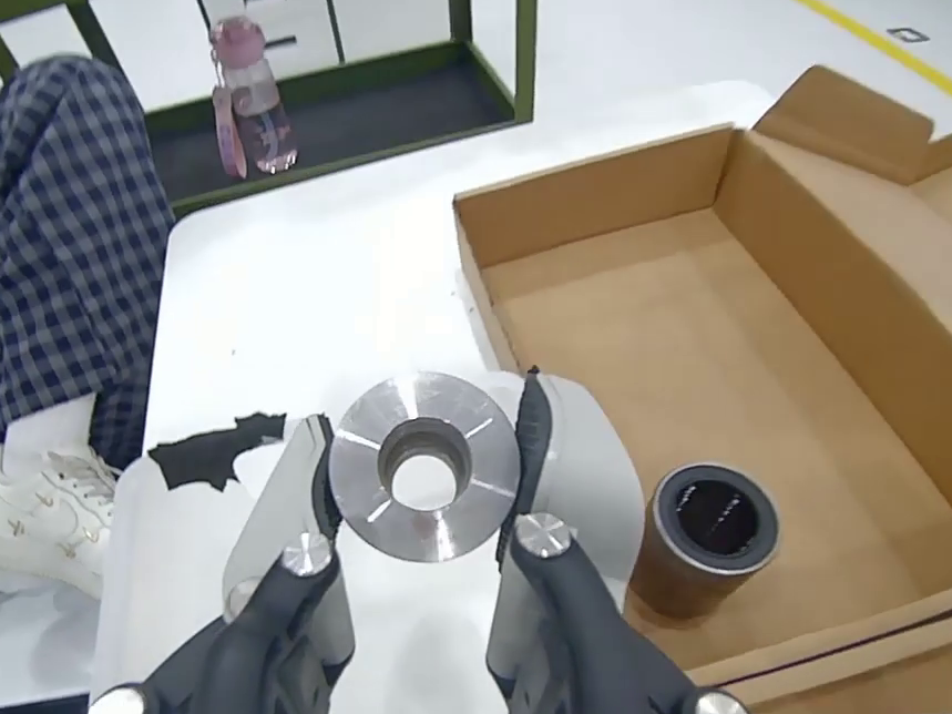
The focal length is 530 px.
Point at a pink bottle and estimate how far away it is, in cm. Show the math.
Pixel: (252, 124)
Edge pixels: (214, 102), (278, 91)
Span in the image = sqrt((278 - 214)^2 + (102 - 91)^2) = 65 px
True span: about 10.1 cm
Depth = focal length * true span / span in the image = 530 * 10.1 / 65 = 82.4 cm
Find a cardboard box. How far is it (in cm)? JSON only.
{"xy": [822, 304], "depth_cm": 32.4}
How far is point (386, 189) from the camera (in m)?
0.493
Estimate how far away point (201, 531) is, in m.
0.294
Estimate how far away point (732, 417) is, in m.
0.314
